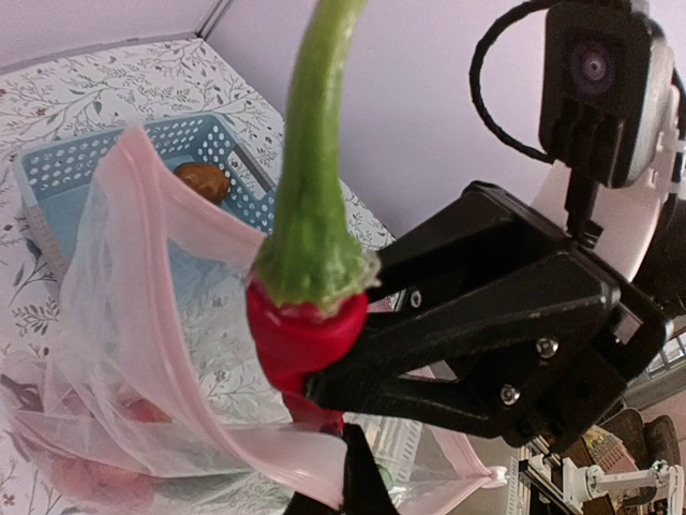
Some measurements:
Input: Depth order question: does pixel (x=372, y=355) come after pixel (x=447, y=52) going away from the camera? True or false?
Output: False
Input: I'd like to know the distance between pixel (x=638, y=207) and pixel (x=372, y=355). I need it in centimetres.
Output: 10.1 cm
Input: Guess how far pixel (x=78, y=16) is from the lens. I need it in centimetres.
Output: 39.3 cm
Input: More than 4.3 cm between the camera and pixel (x=638, y=207)? True or false?
Output: True
Input: Is pixel (x=571, y=23) or is pixel (x=183, y=174) the farther one from the camera?
Output: Pixel (x=183, y=174)
Input: how far apart pixel (x=571, y=23) and pixel (x=447, y=52)
I need it in centimetres.
Output: 66.6 cm
Input: Tell me the distance from the viewpoint to pixel (x=283, y=285). I need it in centimetres.
Output: 5.5 cm
